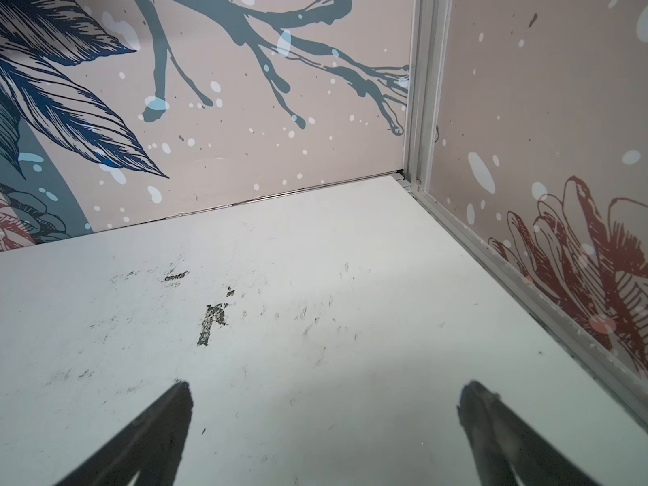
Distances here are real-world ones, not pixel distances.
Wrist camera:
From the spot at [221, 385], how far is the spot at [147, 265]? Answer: roughly 207 mm
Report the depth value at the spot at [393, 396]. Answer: roughly 200 mm
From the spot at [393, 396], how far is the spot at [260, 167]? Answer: roughly 390 mm
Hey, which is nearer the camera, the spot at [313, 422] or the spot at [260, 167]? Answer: the spot at [313, 422]
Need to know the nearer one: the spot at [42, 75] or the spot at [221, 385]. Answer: the spot at [221, 385]
